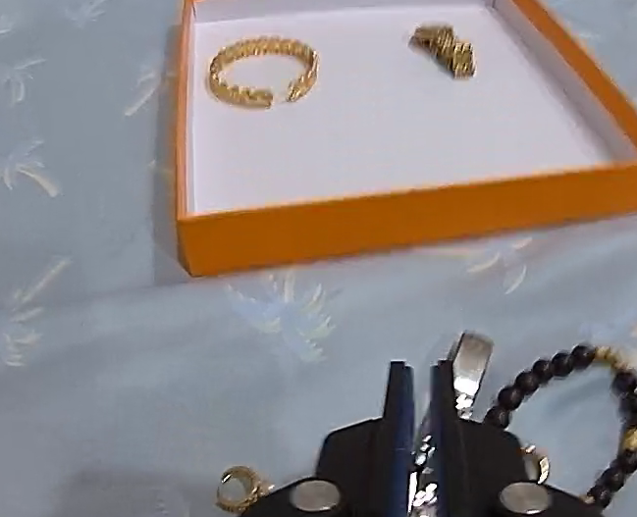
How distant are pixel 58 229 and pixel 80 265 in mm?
26

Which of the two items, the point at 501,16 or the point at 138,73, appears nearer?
the point at 138,73

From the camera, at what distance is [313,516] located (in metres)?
0.077

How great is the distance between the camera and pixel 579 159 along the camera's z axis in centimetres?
27.0

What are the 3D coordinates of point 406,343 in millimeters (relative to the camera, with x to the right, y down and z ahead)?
(30, 29, 205)

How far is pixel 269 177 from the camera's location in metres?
0.263

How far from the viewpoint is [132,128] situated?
289 millimetres

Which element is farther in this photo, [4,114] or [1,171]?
[4,114]

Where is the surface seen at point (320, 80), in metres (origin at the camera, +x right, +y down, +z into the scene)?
(0.000, -0.093, 0.310)

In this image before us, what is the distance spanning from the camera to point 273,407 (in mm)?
190

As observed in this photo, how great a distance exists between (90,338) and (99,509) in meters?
0.064

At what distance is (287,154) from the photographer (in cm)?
27.3

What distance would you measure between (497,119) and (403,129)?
5.1 cm

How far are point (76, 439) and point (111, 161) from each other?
139mm

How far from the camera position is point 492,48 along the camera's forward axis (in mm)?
336

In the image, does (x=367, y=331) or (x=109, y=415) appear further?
(x=367, y=331)

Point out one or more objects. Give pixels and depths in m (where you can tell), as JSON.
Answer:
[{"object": "gold cuff bracelet", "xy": [263, 73]}, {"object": "orange tray", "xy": [423, 213], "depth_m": 0.220}, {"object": "black bead bracelet", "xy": [580, 419]}, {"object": "silver watch", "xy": [472, 360], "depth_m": 0.191}, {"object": "small gold earring", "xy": [238, 488], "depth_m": 0.171}]

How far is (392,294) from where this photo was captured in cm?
21.9
